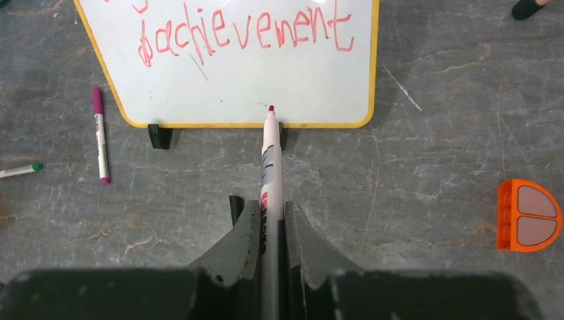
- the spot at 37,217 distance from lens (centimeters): 43.6
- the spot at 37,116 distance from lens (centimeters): 48.2
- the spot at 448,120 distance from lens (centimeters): 35.1
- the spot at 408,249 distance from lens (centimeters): 32.8
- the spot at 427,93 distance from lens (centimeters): 36.4
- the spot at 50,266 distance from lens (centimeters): 41.2
